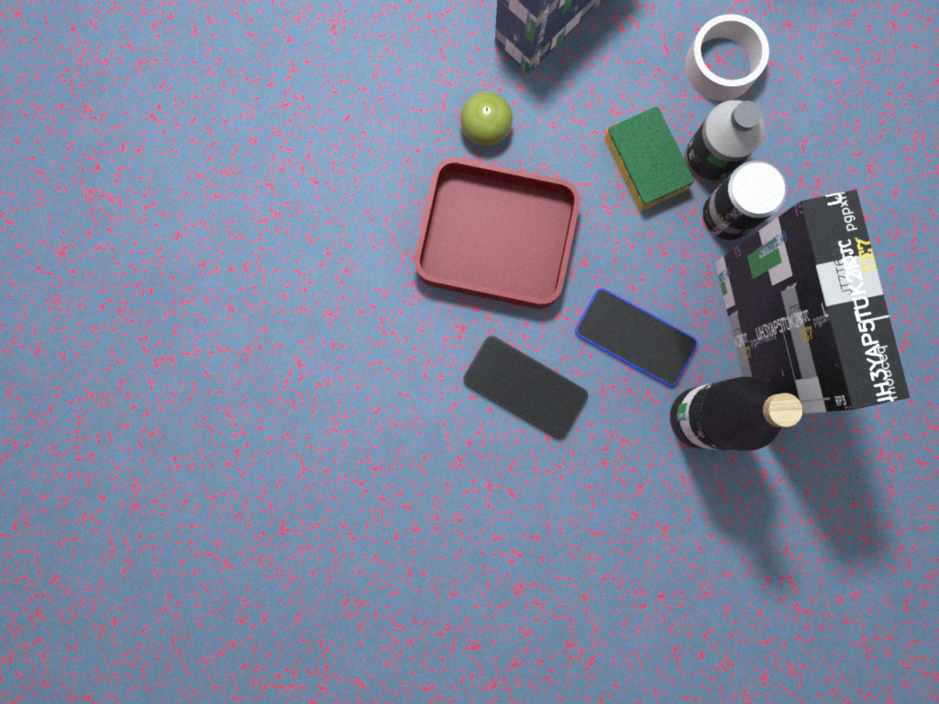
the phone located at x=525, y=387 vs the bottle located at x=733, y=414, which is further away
The phone.
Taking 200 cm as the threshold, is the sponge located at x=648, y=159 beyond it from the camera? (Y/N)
N.
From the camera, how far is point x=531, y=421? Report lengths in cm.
109.8 cm.
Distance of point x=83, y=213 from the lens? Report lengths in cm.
113.2 cm.
